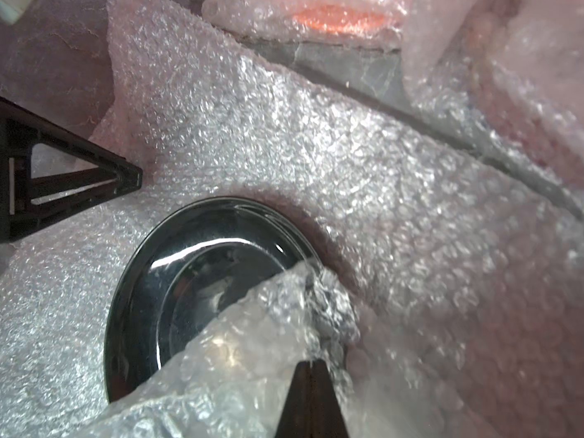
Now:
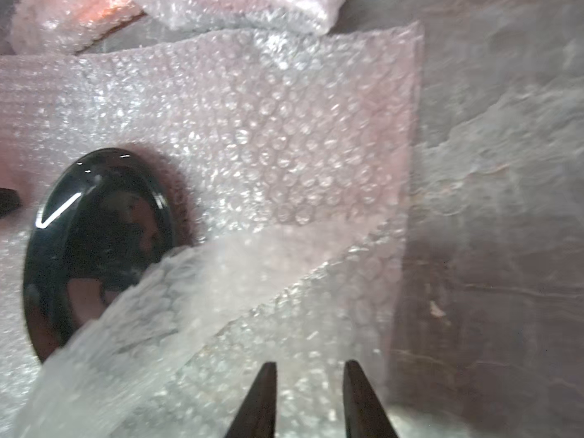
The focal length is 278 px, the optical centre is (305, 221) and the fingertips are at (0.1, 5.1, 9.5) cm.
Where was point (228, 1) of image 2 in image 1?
[542, 151]
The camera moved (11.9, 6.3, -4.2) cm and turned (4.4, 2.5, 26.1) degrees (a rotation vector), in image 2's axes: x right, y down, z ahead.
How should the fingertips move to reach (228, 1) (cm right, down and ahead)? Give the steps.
Match in image 1: (542, 151)
Lens distortion: small
Without the rotation = (542, 151) rotated by (-4.4, -2.5, -26.1) degrees = (469, 86)
Disparity in x = 469 - 228 = 241 px
Pixels from centre = 469 - 305 = 164 px
Depth = (focal length * move right - pixels from centre * move ahead) / disparity = (278 * 11.9 - 164 * (-4.2)) / 241 = (3308.2 - (-688.8)) / 241 = 3997 / 241 = 16.6 cm
Right of the camera ≈ -4.6 cm
Down from the camera ≈ -12.3 cm
Offset = (right, down, depth) - fingertips = (-4.6, -12.3, 16.6) - (0.1, 5.1, 9.5) = (-4.7, -17.4, 7.1) cm
Would the fingertips close on that exact spot? no
